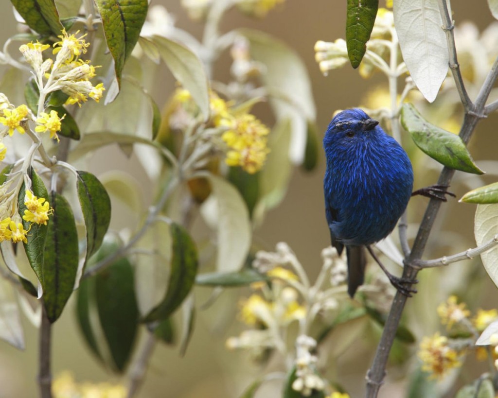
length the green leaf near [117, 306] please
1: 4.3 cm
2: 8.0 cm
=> 2
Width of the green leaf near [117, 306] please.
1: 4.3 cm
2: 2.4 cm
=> 2
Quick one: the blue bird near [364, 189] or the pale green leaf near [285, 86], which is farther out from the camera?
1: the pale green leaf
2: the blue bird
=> 1
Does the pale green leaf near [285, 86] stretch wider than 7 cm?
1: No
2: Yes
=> 1
